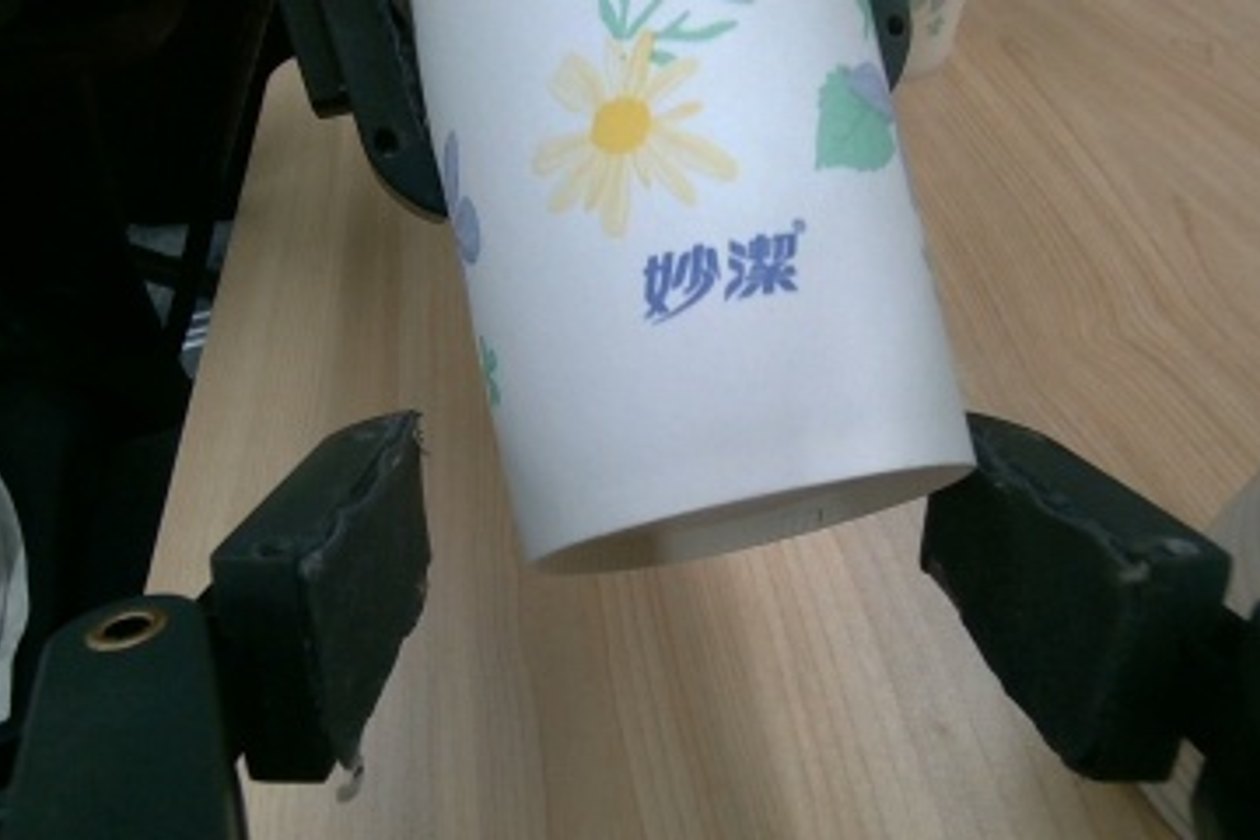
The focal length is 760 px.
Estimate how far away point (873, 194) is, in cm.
7.9
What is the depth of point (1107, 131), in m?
0.281
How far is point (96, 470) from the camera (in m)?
0.312
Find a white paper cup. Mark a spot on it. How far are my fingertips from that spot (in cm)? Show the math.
Where the fingertips would meet: pixel (674, 463), depth: about 11.2 cm
White paper cup: pixel (726, 400), depth: about 7.4 cm
Ahead = object depth - fingertip depth = 7.4 - 11.2 = -3.8 cm
Right of the fingertips: about 0.2 cm
Down from the fingertips: about -0.8 cm
Total distance = sqrt(ahead^2 + right^2 + down^2) = sqrt((-3.8)^2 + 0.2^2 + (-0.8)^2) = 3.9 cm
